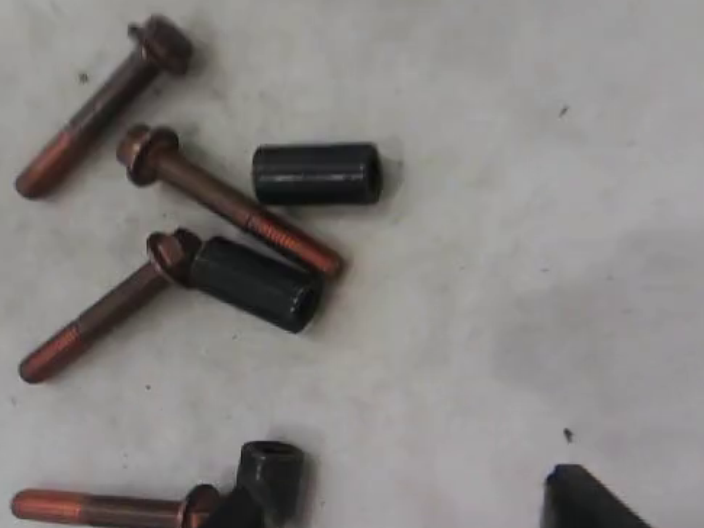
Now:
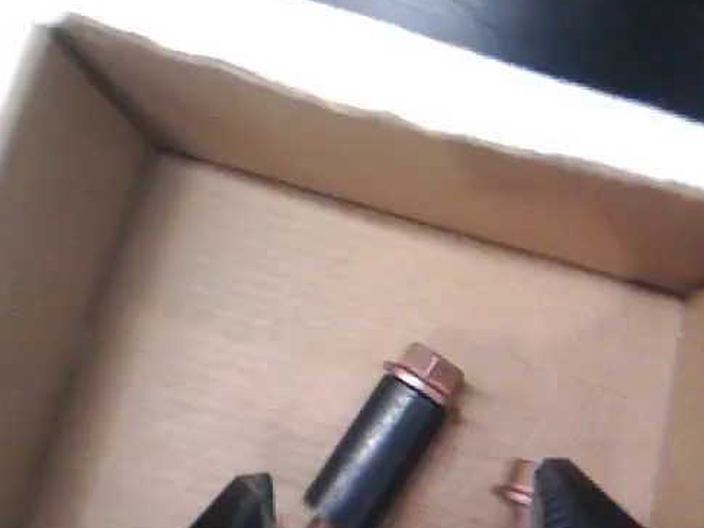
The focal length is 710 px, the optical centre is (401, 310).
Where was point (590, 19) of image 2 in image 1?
out of view
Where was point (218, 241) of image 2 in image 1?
out of view
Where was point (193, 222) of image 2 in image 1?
out of view
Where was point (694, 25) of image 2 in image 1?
out of view
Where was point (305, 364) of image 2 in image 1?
out of view
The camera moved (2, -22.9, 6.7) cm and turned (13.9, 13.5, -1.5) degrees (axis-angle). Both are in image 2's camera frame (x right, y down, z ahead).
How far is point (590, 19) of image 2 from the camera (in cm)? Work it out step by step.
In image 1: out of view, so can't triangulate
Estimated depth ≈ 18.6 cm
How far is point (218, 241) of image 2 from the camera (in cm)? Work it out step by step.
In image 1: out of view, so can't triangulate
Estimated depth ≈ 17.2 cm
